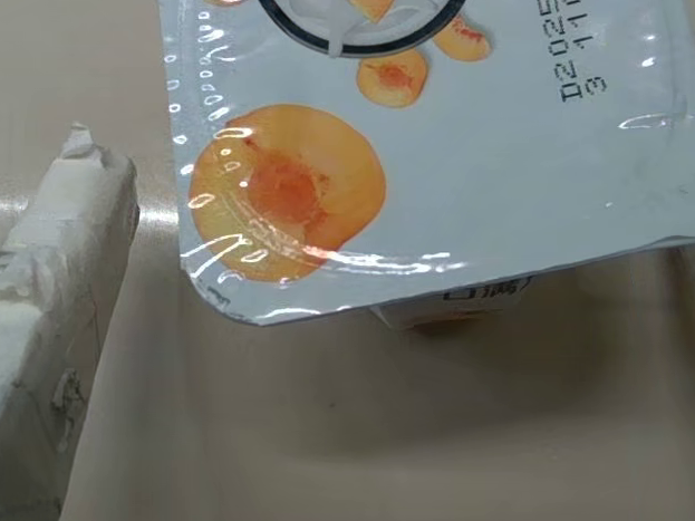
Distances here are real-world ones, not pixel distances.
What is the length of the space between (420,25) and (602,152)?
2.5cm

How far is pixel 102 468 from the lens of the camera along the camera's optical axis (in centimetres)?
13.0

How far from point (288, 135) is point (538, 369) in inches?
2.68

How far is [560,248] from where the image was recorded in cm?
7.2

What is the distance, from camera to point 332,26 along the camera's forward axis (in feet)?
0.267

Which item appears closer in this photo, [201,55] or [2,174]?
[201,55]

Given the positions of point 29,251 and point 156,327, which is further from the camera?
point 156,327

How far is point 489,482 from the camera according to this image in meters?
0.121

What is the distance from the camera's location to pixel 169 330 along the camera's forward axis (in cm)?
13.4

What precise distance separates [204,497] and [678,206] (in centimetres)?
9.1

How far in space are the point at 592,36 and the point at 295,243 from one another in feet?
0.132

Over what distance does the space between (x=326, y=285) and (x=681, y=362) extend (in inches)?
3.03

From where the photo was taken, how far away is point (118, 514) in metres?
0.127

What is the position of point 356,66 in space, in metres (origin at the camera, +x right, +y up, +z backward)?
(0.001, 0.022, -0.080)

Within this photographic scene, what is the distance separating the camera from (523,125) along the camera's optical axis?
0.252 feet

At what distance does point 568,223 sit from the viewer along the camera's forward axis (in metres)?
0.073

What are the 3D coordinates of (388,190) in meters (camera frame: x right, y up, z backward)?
(0.004, 0.008, -0.076)

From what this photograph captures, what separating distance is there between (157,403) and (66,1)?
8.8 cm

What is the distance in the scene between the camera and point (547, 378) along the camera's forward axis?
124 mm

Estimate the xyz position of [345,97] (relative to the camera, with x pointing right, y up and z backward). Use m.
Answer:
(0.000, 0.018, -0.079)
